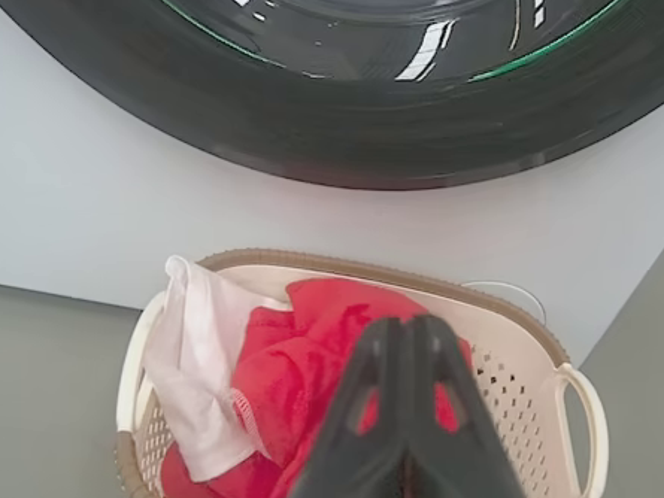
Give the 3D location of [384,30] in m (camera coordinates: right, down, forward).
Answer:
(0.034, -0.133, 0.446)

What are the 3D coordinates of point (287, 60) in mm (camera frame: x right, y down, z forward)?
(-24, -111, 438)

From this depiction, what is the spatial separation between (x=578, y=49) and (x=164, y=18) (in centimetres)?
23.7

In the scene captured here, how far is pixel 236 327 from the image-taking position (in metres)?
0.52

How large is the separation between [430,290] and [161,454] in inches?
8.90

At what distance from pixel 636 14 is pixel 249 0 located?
0.22 meters

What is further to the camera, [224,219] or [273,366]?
[224,219]

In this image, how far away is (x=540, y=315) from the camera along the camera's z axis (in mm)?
606

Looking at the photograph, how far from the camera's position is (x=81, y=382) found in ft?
2.01

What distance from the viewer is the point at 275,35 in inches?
17.28

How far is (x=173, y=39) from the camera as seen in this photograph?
43.2 cm

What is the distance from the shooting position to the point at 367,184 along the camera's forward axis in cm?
47.9

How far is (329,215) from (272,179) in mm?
51

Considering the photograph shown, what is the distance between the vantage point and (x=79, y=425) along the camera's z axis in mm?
586

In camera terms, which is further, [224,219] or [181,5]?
[224,219]

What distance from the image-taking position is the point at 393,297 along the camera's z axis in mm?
480

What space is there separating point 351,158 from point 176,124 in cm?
11.1

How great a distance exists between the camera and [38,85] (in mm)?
503

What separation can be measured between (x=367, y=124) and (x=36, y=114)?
232 millimetres

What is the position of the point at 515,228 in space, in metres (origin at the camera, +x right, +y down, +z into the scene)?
(0.143, -0.015, 0.544)
